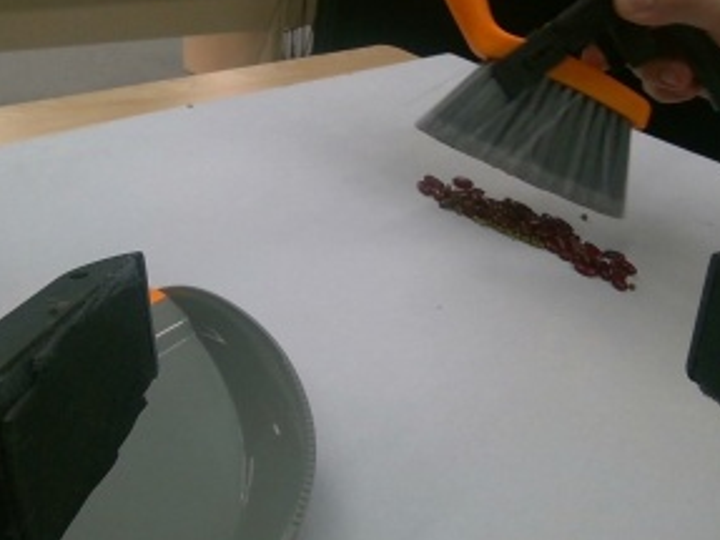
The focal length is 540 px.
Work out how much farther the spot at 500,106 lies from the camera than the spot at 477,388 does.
73 mm
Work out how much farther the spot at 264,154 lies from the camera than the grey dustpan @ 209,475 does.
206 mm
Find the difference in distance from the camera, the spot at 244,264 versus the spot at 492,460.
74 mm
